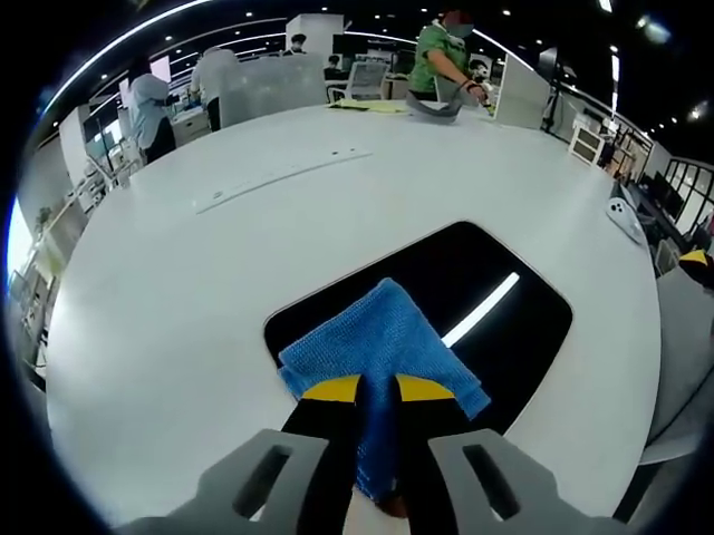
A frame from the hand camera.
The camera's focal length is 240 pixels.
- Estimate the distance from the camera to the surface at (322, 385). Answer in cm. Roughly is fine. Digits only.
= 10
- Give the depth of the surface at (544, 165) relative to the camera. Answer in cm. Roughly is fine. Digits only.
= 46
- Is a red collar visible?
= No
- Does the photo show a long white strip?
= Yes
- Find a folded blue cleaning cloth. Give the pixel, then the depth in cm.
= (385, 346), 12 centimeters
